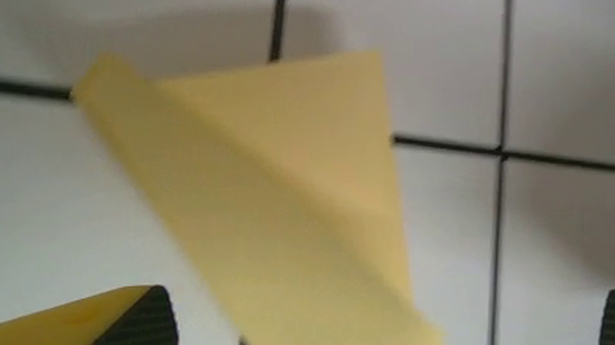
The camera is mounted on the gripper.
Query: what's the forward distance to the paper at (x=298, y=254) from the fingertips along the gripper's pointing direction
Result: 6.8 cm
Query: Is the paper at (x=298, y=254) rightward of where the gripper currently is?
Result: nope
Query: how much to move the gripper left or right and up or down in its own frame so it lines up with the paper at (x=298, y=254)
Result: 2.5 cm left; 4.7 cm down
